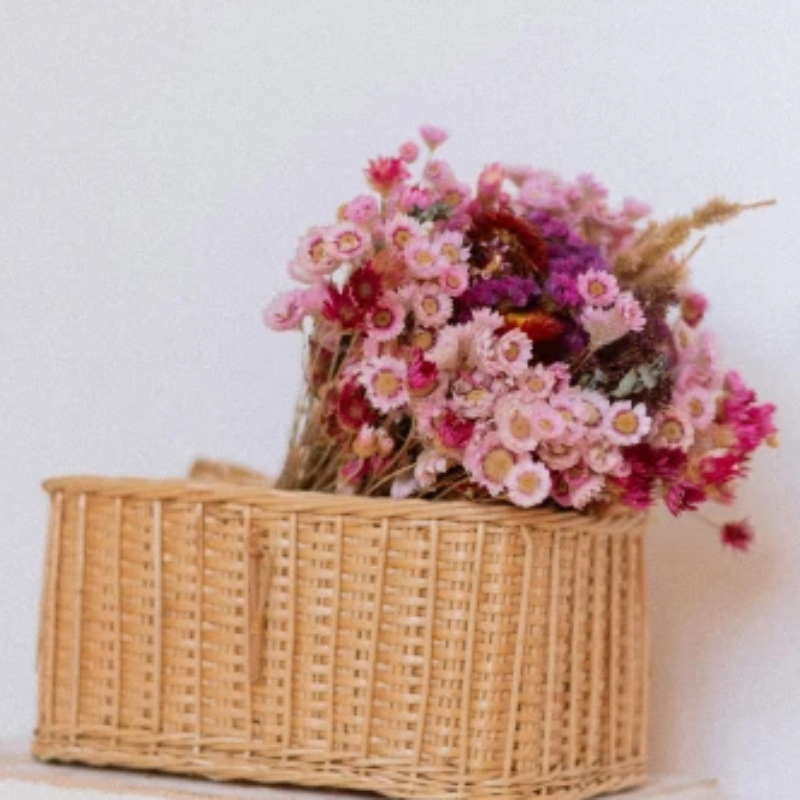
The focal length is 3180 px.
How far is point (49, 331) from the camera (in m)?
1.73
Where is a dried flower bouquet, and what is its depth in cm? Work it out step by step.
Pixel: (512, 348)
Endpoints: (280, 295), (772, 410)
Size in the image = sqrt((772 - 280)^2 + (410 - 295)^2) = 505 px
True size: about 21.2 cm
Distance from the camera = focal length * true size / size in the image = 3180 * 21.2 / 505 = 133.5 cm
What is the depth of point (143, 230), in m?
1.71
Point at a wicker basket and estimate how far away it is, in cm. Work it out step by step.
Pixel: (343, 642)
Endpoints: (44, 613), (646, 671)
Size in the image = sqrt((646 - 44)^2 + (671 - 613)^2) = 605 px
True size: about 25.8 cm
Distance from the camera = focal length * true size / size in the image = 3180 * 25.8 / 605 = 135.6 cm
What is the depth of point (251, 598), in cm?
135.0
